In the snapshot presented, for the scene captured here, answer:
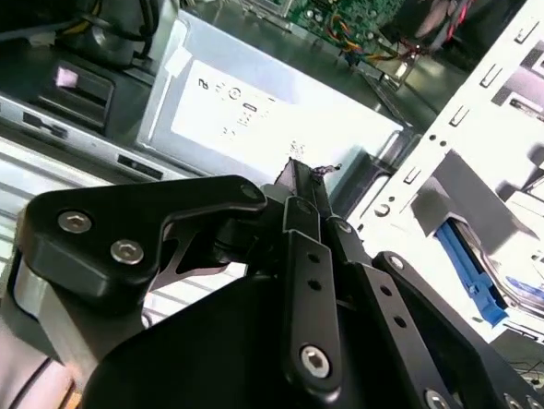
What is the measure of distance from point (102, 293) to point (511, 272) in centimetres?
35.0

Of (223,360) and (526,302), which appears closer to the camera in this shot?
(223,360)

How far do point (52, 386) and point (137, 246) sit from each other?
36.9 centimetres

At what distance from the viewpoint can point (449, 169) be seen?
357 mm

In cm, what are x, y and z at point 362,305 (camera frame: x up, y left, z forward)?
(-2.5, -2.2, 9.0)

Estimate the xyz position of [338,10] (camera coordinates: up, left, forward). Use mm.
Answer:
(157, -54, 294)

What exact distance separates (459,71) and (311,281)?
0.18 meters

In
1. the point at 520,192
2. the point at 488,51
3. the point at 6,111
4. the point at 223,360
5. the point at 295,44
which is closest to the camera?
the point at 223,360

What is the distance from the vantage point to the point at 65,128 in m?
0.20

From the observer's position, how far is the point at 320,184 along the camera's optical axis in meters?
0.15

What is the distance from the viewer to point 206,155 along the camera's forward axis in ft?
0.70

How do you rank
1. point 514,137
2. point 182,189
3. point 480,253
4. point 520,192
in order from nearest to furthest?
point 182,189 < point 480,253 < point 514,137 < point 520,192

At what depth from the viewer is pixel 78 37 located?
1.035ft

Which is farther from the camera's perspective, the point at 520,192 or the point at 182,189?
the point at 520,192

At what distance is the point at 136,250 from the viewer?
0.245ft

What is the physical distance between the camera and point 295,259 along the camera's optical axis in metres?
0.09

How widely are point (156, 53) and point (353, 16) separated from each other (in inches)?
6.85

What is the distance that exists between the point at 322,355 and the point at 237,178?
2.57 inches

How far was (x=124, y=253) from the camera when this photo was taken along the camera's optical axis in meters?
0.07

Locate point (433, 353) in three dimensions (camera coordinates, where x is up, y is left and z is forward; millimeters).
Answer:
(-39, -43, 96)

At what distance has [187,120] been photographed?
203 mm

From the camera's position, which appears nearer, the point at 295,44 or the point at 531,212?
the point at 295,44

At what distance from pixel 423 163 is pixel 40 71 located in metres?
0.27
